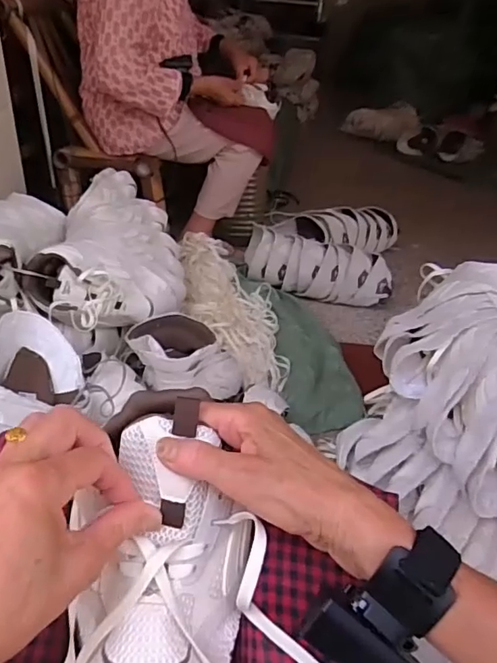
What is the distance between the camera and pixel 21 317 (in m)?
0.833

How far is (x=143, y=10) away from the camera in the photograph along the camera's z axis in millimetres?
1130

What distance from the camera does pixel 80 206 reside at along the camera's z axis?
1.056m

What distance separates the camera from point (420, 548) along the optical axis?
0.269 m

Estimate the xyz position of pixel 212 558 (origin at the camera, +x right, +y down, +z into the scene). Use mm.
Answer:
(-23, 145, 331)

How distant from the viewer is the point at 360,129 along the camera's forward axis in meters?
2.697

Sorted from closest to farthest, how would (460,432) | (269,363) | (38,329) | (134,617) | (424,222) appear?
(134,617)
(460,432)
(38,329)
(269,363)
(424,222)

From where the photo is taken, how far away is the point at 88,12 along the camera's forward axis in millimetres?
1168

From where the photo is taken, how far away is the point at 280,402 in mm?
883

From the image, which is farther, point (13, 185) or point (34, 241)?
point (13, 185)

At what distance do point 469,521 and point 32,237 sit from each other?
84.0cm

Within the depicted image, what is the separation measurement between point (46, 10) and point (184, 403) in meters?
1.499

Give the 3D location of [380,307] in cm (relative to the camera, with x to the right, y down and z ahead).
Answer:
(33.8, -6.1, 133.1)

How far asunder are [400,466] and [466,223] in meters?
1.663

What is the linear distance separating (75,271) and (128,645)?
0.663m

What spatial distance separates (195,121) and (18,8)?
19.38 inches

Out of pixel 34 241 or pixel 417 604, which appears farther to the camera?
pixel 34 241

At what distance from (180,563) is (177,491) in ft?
0.144

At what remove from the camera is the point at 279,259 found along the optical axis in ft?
4.240

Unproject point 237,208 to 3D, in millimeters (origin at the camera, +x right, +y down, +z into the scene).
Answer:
(-33, -360, 1528)

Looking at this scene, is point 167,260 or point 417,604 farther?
point 167,260

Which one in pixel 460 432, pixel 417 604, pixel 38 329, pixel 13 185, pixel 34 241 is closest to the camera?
pixel 417 604

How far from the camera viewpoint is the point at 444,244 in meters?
1.765
